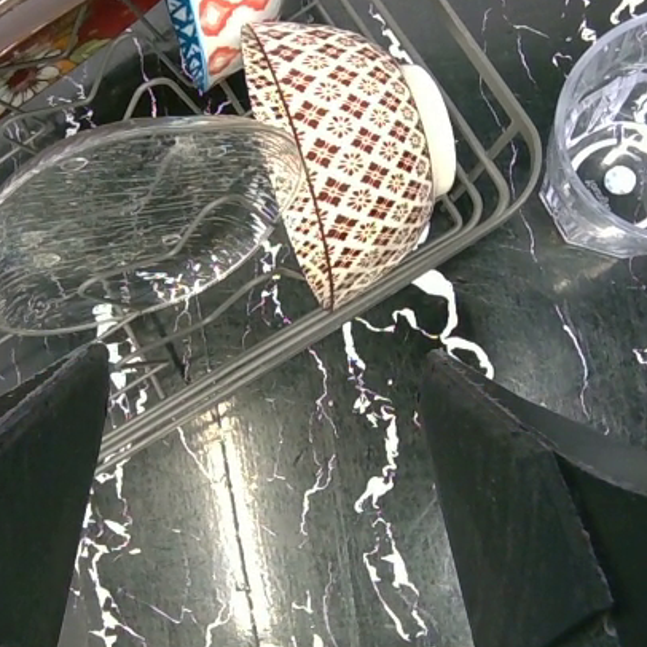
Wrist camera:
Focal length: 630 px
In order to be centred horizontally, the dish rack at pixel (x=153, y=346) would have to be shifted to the right.
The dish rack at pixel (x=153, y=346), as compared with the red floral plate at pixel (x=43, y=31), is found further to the right in the image.
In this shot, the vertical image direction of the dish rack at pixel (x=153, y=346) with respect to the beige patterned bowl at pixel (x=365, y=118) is down.
